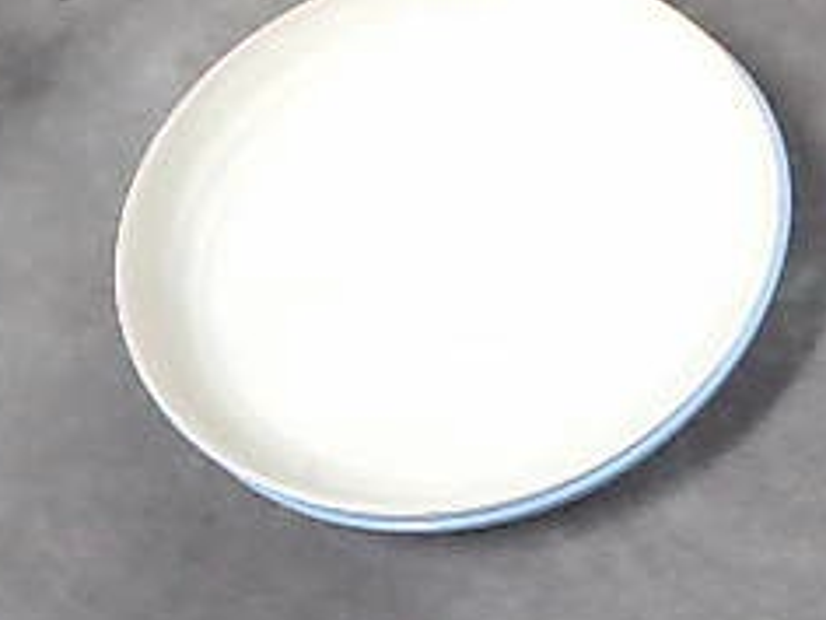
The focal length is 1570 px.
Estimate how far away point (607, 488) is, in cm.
45.0
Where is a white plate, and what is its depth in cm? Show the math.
Location: (449, 229)
Endpoints: (226, 468), (679, 15)
Size in pixels = sqrt((679 - 226)^2 + (468 - 15)^2) = 641 px
Real size: about 19.7 cm
Distance = focal length * real size / size in pixels = 1570 * 19.7 / 641 = 48.3 cm
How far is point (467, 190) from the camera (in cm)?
50.3
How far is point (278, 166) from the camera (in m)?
0.525
